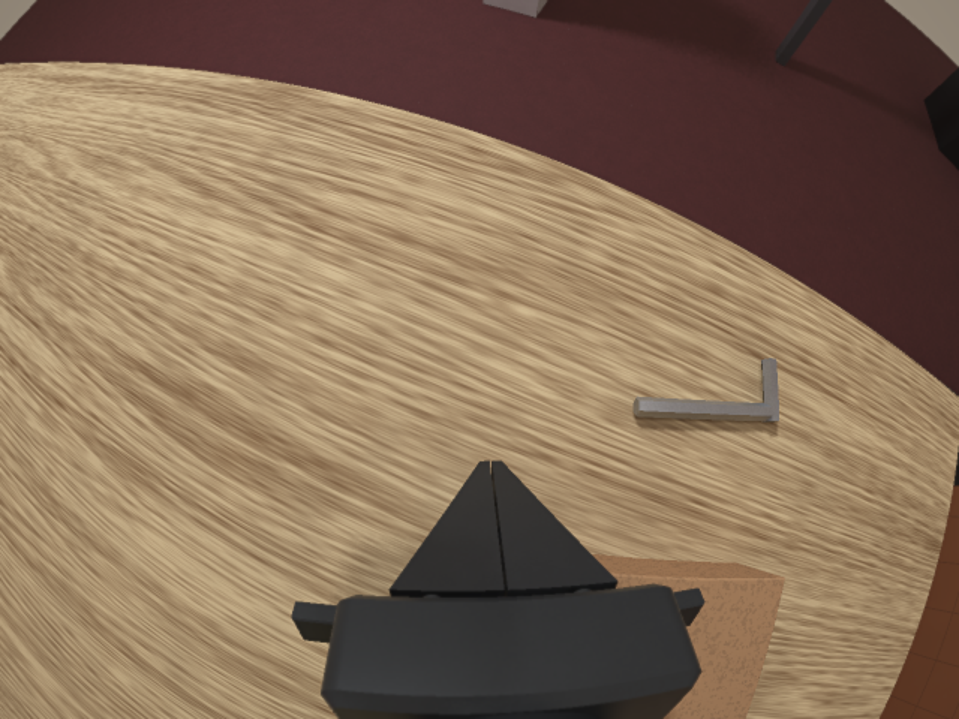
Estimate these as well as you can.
What is the depth value of the hex key?
1: 351 millimeters
2: 50 millimeters
3: 184 millimeters
4: 96 millimeters
Answer: 3
How far is the spot at pixel x=361, y=361 from the end effector fingertips?
1: 166 millimeters
2: 253 millimeters
3: 108 millimeters
4: 71 millimeters
Answer: 4
In the photo, does the hex key appear to the left of the hand?
1: No
2: Yes
Answer: 1
Relative to the gripper's current aim, how far over and up or down is the spot at pixel x=465, y=179?
1: 7 millimeters left, 89 millimeters up
2: 7 millimeters left, 89 millimeters down
Answer: 1
Is the gripper going to be short of the spot at pixel x=465, y=179 even after moving 50 millimeters in the direction it points?
1: No
2: Yes
Answer: 2
Relative to the gripper, how far over to the left or right is the spot at pixel x=38, y=454?
1: 252 millimeters left
2: 252 millimeters right
Answer: 1
Q: Based on the wrist camera image, which vertical direction must the end effector shift to point directly at the spot at pixel x=38, y=454?
1: up
2: down
Answer: 2
